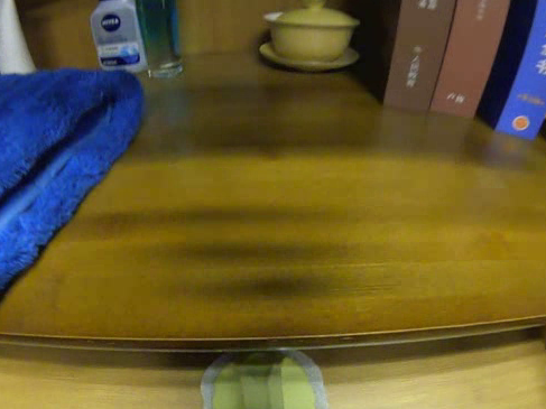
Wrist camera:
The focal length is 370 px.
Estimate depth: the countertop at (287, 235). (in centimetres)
Roughly 15.0 centimetres from the viewpoint.
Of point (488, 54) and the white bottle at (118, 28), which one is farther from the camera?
The white bottle at (118, 28) is the more distant one.
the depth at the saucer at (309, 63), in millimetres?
The camera is 289 millimetres from the saucer at (309, 63).
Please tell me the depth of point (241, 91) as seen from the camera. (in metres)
Close to 0.268 metres.
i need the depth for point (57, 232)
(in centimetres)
15.4 centimetres or so.
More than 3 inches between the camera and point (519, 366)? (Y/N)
Y
